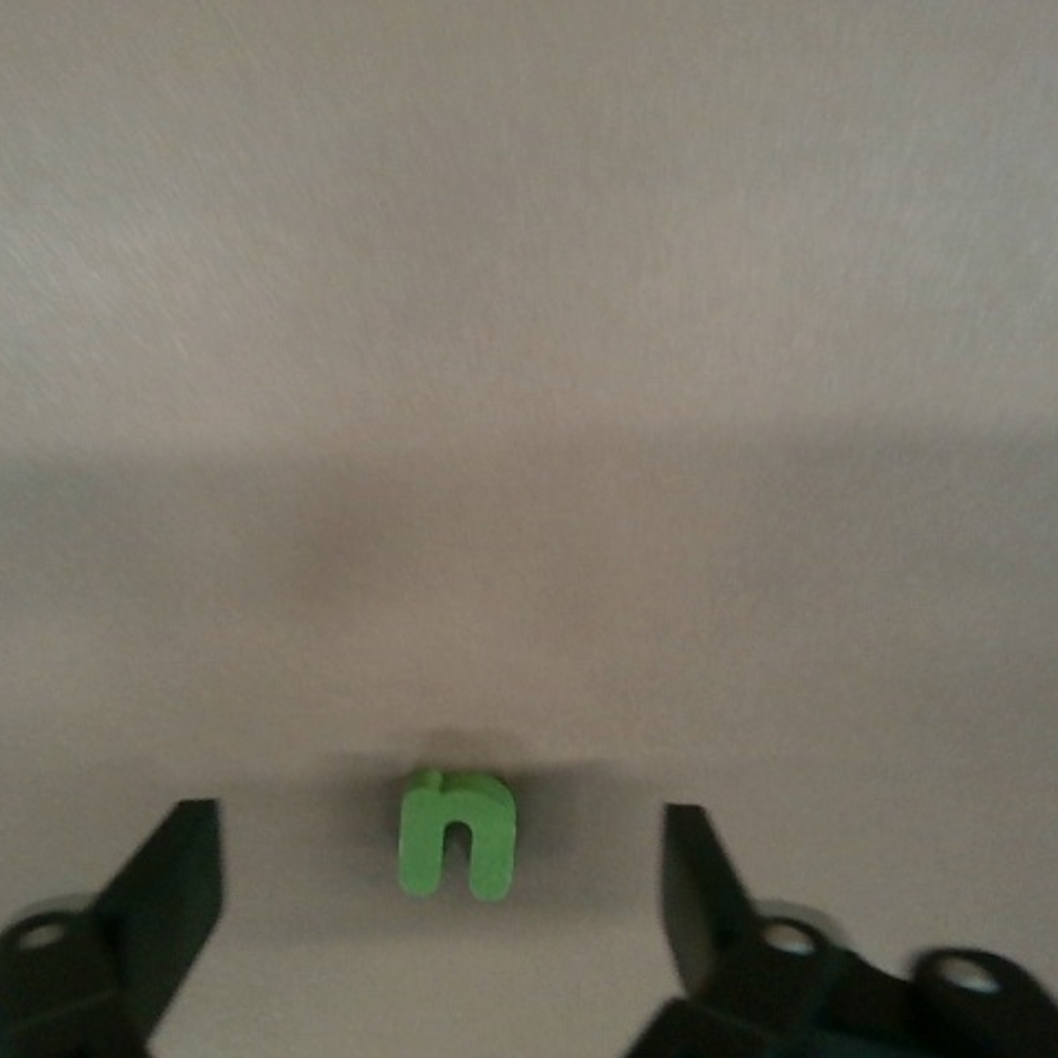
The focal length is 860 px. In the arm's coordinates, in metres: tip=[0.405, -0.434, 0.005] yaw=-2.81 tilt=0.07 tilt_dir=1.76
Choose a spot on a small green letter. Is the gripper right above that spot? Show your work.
Small green letter: pixel (422, 834)
Spot straight below the gripper: (441, 854)
Error right in the image ≈ -0.004 m
Error up in the image ≈ 0.004 m
Image right, in the arm's axes = (cos(yaw), sin(yaw)) = (cos(-2.81), sin(-2.81)) = (-0.946, -0.326)
Image up, in the arm's axes = (-sin(yaw), cos(yaw)) = (0.326, -0.946)
Move = error right × image right + error up × image up = -0.004 × (-0.946, -0.326) + 0.004 × (0.326, -0.946) = (0.005, -0.002) m
Target = tip + move = (0.405, -0.434) + (0.005, -0.002) = (0.410, -0.436) m
Length of the move = √(0.005² + (-0.002)²) = 0.005 m
Lined up (within 0.02 m)? 0.005 < 0.02, so yes
